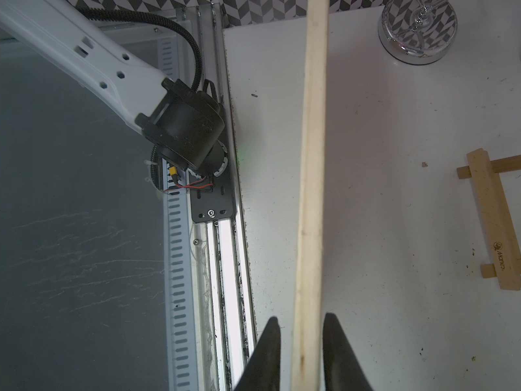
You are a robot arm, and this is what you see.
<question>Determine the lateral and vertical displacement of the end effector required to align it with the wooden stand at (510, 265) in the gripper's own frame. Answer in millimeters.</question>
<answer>313 mm right, 120 mm down</answer>
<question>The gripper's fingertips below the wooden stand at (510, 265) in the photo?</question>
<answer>yes</answer>
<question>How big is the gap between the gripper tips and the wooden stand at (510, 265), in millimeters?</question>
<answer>378 mm</answer>
